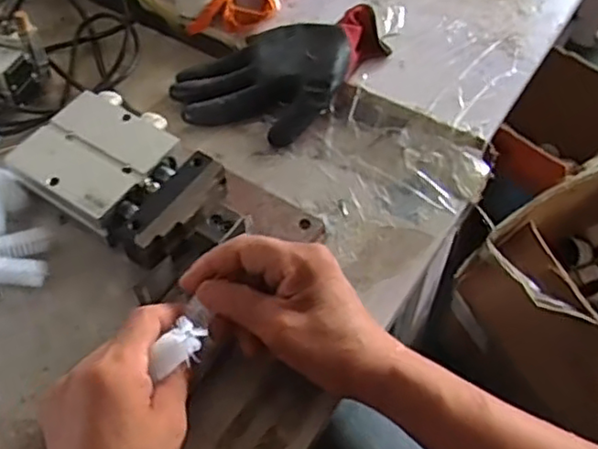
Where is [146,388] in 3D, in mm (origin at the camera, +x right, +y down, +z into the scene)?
(-90, 95, 382)

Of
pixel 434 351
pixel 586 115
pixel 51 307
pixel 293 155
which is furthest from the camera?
pixel 586 115

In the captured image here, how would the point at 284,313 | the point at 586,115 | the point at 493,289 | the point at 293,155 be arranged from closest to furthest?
the point at 284,313 → the point at 293,155 → the point at 493,289 → the point at 586,115

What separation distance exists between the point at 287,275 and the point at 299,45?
11.27 inches

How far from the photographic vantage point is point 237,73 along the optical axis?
61.1cm

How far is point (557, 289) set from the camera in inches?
36.92

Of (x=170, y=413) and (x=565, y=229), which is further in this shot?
(x=565, y=229)

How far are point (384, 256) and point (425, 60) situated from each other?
0.698 ft

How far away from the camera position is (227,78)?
0.61 metres

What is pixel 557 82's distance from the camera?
4.428ft

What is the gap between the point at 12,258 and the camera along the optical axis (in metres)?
0.48

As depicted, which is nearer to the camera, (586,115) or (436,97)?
(436,97)

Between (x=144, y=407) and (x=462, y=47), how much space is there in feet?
1.50

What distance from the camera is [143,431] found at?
36.7 cm

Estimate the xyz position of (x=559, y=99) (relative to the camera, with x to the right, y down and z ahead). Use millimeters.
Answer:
(543, -262, 1369)

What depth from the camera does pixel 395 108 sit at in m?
0.59

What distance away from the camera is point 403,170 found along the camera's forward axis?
56.7 cm

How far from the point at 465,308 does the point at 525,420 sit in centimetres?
70.5

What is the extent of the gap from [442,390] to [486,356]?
702mm

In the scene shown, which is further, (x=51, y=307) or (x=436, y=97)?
(x=436, y=97)

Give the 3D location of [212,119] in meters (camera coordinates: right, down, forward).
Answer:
(-0.082, -0.098, 0.597)

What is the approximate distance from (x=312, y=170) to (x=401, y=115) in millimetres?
97

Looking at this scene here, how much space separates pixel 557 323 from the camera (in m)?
0.91
